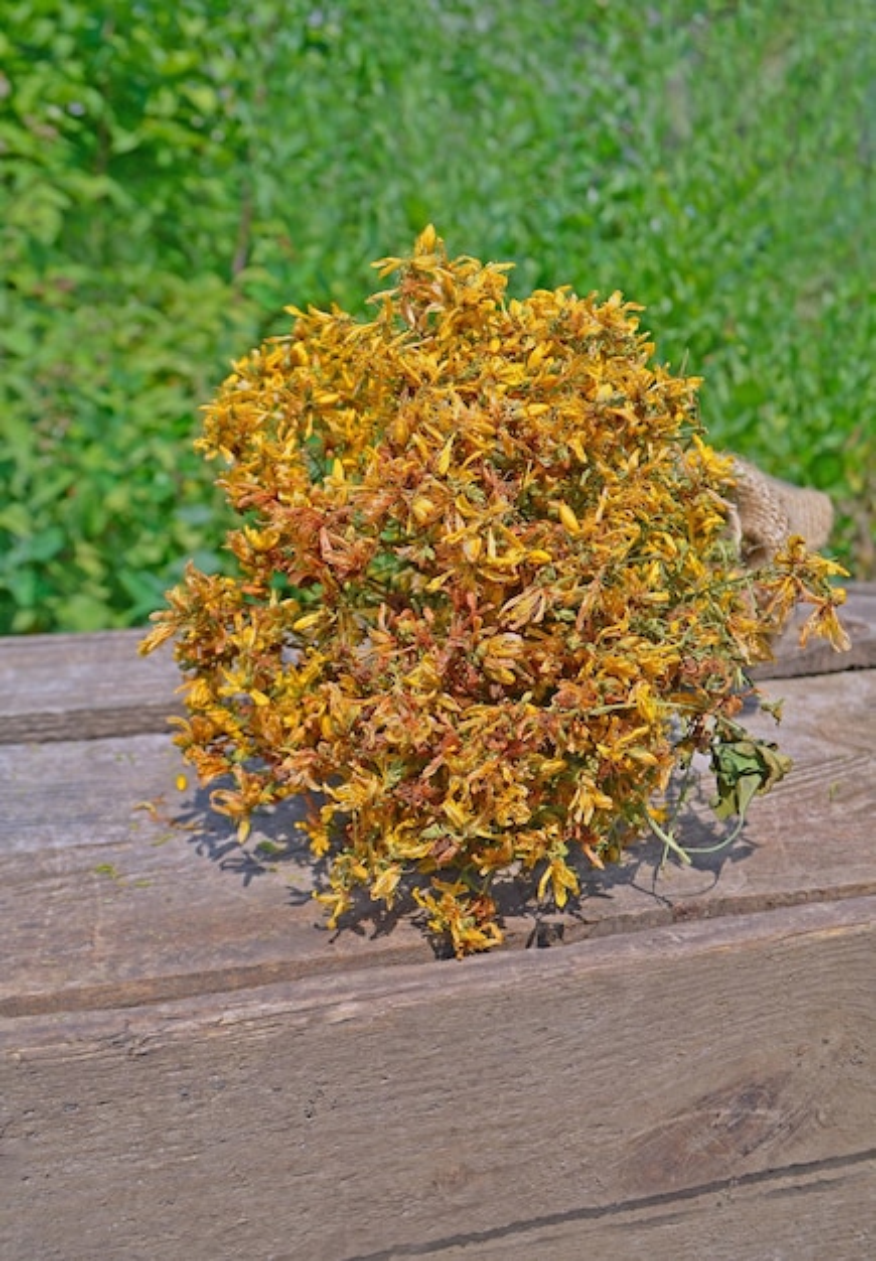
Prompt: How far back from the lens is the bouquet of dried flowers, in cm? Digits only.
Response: 62.8

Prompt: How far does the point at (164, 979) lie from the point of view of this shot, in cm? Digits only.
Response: 64.0

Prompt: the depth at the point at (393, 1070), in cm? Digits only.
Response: 63.6

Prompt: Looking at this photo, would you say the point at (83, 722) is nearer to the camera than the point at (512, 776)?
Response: no

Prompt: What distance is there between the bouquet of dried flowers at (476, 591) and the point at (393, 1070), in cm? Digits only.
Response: 14.8

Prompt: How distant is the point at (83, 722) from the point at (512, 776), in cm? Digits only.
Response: 25.5

